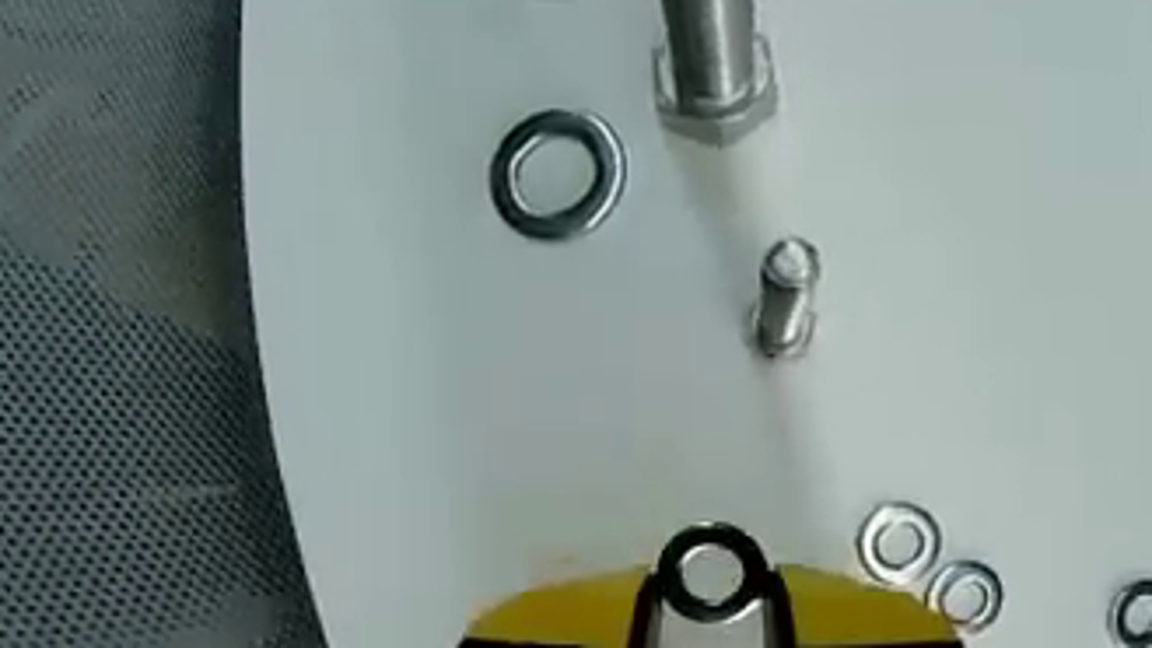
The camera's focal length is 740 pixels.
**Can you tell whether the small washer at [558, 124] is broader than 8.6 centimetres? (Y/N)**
N

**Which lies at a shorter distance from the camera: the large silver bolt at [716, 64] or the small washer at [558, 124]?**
The large silver bolt

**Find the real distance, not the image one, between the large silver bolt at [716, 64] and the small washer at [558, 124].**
53 millimetres

